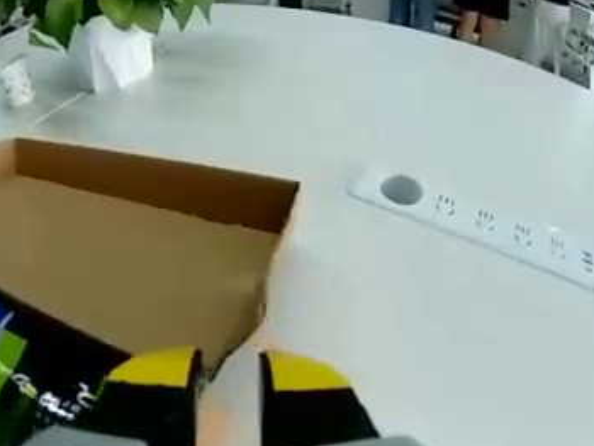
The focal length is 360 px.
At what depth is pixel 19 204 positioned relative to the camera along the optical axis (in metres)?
0.227

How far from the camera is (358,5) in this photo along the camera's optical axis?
2.609 metres

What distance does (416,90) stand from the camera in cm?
48.1

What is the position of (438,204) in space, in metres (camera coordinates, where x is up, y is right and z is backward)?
(0.014, 0.133, -0.316)

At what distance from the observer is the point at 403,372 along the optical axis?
20.9cm

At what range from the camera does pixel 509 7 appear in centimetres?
179.8

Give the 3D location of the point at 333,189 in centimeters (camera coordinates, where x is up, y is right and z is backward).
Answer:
(3.0, 3.4, -32.6)

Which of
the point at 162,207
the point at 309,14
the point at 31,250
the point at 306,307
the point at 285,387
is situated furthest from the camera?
the point at 309,14

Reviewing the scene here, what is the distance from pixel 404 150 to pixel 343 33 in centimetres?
43.1

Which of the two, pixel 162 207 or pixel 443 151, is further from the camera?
pixel 443 151

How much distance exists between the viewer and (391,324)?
0.766 ft

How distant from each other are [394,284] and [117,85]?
0.480 metres

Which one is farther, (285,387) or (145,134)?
(145,134)

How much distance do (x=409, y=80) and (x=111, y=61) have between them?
458 mm

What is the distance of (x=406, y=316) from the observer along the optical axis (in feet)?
0.779

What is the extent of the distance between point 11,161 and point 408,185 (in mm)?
401

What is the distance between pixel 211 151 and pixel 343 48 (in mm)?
387

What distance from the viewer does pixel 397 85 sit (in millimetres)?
488

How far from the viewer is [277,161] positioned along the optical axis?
35.2cm

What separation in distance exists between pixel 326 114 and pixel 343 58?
0.207m

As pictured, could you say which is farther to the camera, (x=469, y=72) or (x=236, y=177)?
(x=469, y=72)

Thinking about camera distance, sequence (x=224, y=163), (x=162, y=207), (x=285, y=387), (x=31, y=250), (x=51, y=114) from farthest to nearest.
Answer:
1. (x=51, y=114)
2. (x=224, y=163)
3. (x=162, y=207)
4. (x=31, y=250)
5. (x=285, y=387)

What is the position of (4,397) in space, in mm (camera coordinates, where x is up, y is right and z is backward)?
(-87, -126, -108)
